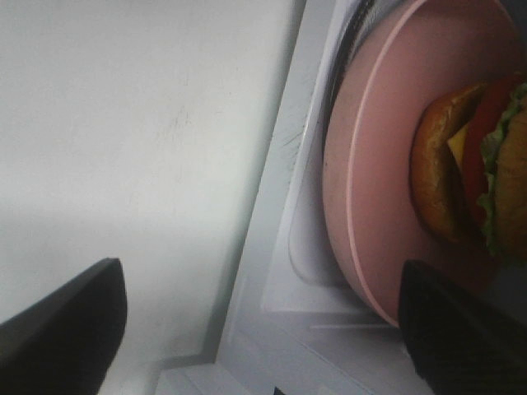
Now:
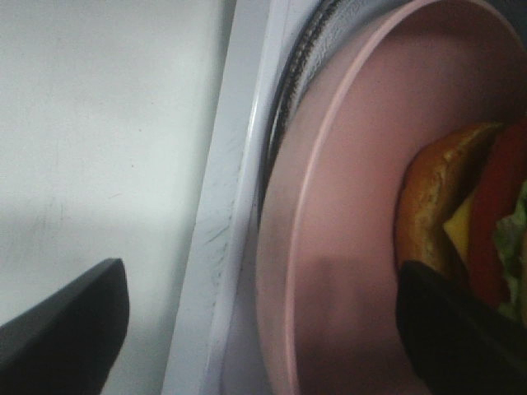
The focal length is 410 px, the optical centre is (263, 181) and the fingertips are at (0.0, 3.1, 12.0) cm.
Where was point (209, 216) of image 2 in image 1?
[285, 128]
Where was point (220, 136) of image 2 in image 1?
[295, 73]
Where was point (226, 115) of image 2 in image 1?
[301, 59]
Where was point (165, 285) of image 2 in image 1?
[247, 174]
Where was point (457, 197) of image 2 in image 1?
[458, 126]
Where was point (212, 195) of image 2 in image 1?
[287, 114]
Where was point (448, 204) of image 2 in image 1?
[451, 132]
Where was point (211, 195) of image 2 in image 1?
[287, 114]
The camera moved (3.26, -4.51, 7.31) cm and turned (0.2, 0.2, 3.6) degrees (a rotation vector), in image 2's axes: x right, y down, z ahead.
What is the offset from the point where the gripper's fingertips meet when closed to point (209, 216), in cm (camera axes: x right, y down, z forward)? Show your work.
In image 1: (285, 128)
Lens distortion: small
With the camera's turn undone = (285, 128) rotated by (-0.2, -0.2, -3.6) degrees = (280, 128)
Disparity in y = 128 - 216 = -88 px
Pixels from centre = 128 - 181 = -53 px
Depth = (focal length × move down - pixels from centre × move ahead) / disparity = (410 × (-4.51) - (-53) × 7.31) / (-88) = (-1849.1 - (-387.43)) / (-88) = -1461.67 / (-88) = 16.6 cm
Right of the camera = (x - centre x) × depth / focal length = (209 - 263) × 16.6 / 410 = -2.2 cm
Down from the camera = (y - centre y) × depth / focal length = (216 - 181) × 16.6 / 410 = 1.4 cm
Offset = (right, down, depth) - fingertips = (-2.2, 1.4, 16.6) - (0.0, 3.1, 12.0) = (-2.2, -1.7, 4.6) cm
Between the fingers? no
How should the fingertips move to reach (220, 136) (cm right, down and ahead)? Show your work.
In image 1: (295, 73)
Lens distortion: small
With the camera's turn undone = (295, 73) rotated by (-0.2, -0.2, -3.6) degrees = (287, 73)
Disparity in x = 287 - 220 = 67 px
Pixels from centre = 287 - 263 = 24 px
Depth = (focal length × move right - pixels from centre × move ahead) / disparity = (410 × 3.26 - 24 × 7.31) / 67 = (1336.6 - 175.44) / 67 = 1161.16 / 67 = 17.3 cm
Right of the camera = (x - centre x) × depth / focal length = (220 - 263) × 17.3 / 410 = -1.8 cm
Down from the camera = (y - centre y) × depth / focal length = (136 - 181) × 17.3 / 410 = -1.9 cm
Offset = (right, down, depth) - fingertips = (-1.8, -1.9, 17.3) - (0.0, 3.1, 12.0) = (-1.8, -5.0, 5.3) cm
Between the fingers? no
